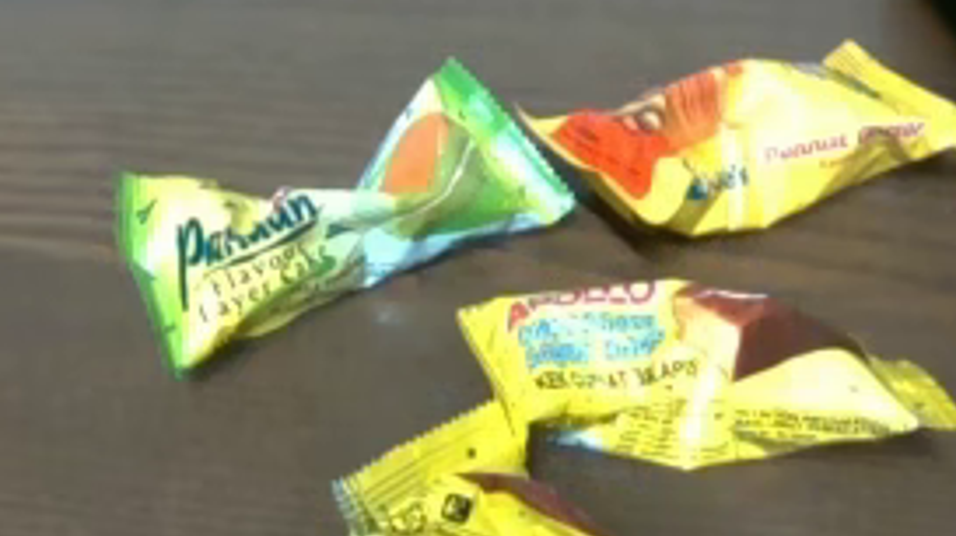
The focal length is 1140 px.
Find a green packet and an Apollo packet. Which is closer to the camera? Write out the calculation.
Green packet: at (239, 257), depth ≈ 29.3 cm
Apollo packet: at (677, 373), depth ≈ 26.5 cm
Compare the depths: 26.5 < 29.3
Answer: Apollo packet
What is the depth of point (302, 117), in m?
0.38
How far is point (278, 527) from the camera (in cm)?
26.8
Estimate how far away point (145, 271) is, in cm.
29.2
